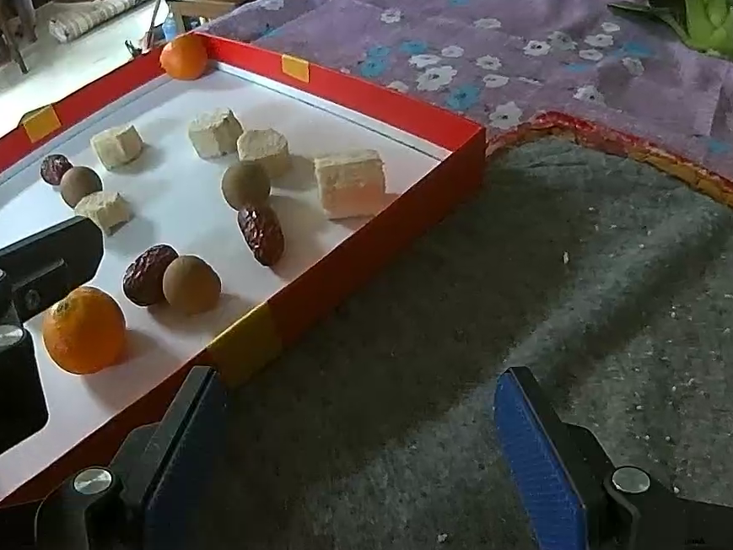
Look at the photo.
From the purple floral cloth seen at (369, 13), how far is the lighter brown round fruit seen at (190, 283) in cm?
Approximately 32 cm
is the lighter brown round fruit seen at (190, 283) over 1 cm wide
(Y/N)
Y
Estimate how far from the lens the purple floral cloth is. I need it in cm.
Approximately 41 cm
